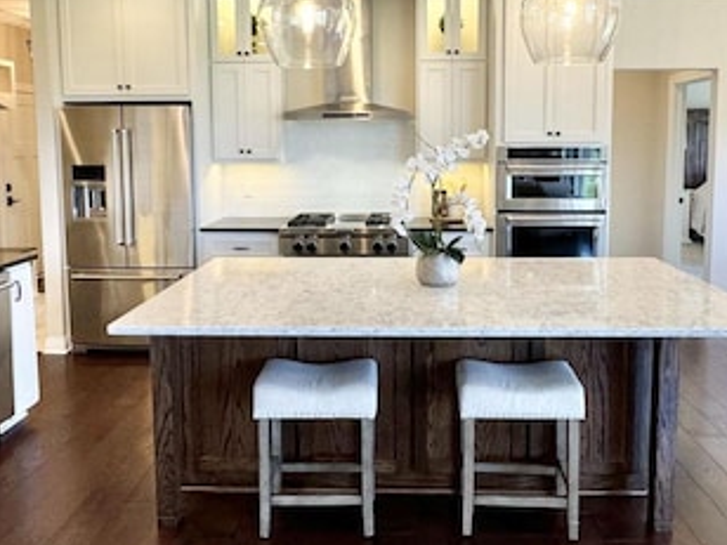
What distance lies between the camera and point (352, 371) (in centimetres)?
268

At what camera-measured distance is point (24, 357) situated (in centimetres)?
378

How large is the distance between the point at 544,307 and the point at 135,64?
3577mm

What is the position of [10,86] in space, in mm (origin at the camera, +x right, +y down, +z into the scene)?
(-3596, -1935, 6827)

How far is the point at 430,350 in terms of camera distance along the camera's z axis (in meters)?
2.89

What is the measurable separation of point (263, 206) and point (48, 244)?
5.22 ft

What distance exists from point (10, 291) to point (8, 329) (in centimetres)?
19

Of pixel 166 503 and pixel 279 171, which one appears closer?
pixel 166 503

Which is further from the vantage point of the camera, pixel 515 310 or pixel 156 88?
pixel 156 88

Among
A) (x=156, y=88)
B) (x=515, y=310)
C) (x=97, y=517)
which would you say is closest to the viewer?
(x=515, y=310)

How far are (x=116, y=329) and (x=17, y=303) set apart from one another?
165cm

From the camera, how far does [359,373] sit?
104 inches

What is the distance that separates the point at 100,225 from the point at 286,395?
2.90 metres

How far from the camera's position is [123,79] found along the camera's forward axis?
4.74m

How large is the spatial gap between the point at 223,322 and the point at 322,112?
2.84m

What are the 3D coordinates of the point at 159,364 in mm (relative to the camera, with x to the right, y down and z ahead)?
(-808, 350, 2767)

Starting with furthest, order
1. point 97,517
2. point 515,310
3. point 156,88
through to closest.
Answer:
point 156,88 → point 97,517 → point 515,310

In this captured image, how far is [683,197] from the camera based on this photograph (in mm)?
6979

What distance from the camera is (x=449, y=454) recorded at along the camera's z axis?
9.75ft

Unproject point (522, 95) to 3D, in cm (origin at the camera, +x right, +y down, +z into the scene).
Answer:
(114, -127, 459)

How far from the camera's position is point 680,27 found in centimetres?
508

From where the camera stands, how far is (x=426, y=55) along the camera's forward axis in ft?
15.9
